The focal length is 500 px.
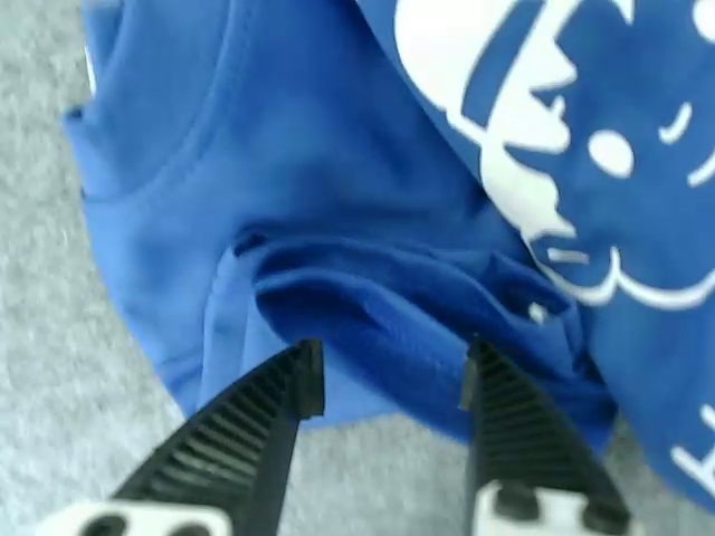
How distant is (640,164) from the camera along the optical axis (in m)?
0.125

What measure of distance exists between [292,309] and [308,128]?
50mm

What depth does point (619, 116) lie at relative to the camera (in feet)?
0.402

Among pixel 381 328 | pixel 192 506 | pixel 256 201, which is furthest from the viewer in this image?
pixel 381 328

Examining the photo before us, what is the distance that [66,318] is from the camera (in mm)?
163

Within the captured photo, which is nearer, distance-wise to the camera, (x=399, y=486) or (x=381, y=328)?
(x=381, y=328)

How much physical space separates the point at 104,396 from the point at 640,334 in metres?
0.167

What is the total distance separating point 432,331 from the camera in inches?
5.60

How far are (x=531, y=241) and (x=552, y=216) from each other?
1.2cm

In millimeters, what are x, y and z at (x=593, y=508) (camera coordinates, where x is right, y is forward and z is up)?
(35, 75, -36)

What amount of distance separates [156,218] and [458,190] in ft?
0.261

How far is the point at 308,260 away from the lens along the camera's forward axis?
5.51 inches

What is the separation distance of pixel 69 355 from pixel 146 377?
2.6 centimetres

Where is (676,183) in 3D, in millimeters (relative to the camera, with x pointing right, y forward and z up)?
(80, 126, 21)

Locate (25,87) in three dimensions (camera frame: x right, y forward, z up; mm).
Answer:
(-92, 140, 50)

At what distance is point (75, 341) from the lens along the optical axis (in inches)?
6.51

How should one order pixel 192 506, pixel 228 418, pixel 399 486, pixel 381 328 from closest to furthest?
pixel 192 506
pixel 228 418
pixel 381 328
pixel 399 486

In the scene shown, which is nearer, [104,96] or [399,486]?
[104,96]

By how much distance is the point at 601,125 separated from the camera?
12.2cm

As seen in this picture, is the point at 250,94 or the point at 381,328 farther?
the point at 381,328

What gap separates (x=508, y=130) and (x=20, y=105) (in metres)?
0.133

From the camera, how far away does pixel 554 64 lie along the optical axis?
117mm

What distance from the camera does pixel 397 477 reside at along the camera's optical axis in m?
0.185
